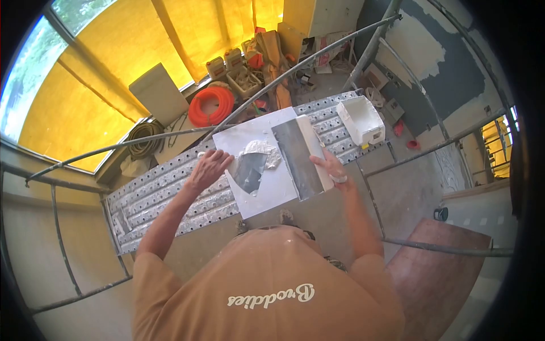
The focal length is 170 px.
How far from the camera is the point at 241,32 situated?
47.74 inches

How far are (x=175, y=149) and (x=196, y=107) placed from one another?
458 millimetres

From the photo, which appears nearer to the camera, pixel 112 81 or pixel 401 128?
pixel 112 81

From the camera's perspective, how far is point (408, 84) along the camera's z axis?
1.149m

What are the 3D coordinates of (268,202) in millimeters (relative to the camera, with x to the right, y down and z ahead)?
(48, 114, 746)

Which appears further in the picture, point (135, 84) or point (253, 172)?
point (135, 84)

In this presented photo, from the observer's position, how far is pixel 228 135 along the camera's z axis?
2.660 feet

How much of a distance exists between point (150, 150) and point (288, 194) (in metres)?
1.461

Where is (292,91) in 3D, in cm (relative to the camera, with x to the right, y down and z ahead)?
(34.8, -83.7, 155.1)

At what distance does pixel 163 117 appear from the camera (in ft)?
4.859

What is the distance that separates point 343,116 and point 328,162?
0.460 metres

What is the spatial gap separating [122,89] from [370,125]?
1850 mm

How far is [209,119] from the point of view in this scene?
4.640 ft

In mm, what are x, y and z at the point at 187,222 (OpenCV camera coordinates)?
(-327, 216, 758)

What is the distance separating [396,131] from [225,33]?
82.80 inches

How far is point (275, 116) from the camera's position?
31.91 inches

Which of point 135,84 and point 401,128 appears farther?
point 401,128

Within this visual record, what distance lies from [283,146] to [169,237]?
0.438 m

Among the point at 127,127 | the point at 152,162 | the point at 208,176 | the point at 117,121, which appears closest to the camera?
the point at 208,176

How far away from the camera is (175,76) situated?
1279mm

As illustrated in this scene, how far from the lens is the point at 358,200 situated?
1.476 ft

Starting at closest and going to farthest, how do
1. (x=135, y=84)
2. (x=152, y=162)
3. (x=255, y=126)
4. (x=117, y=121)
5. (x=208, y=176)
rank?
(x=208, y=176) < (x=255, y=126) < (x=135, y=84) < (x=117, y=121) < (x=152, y=162)

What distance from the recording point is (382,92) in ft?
5.251
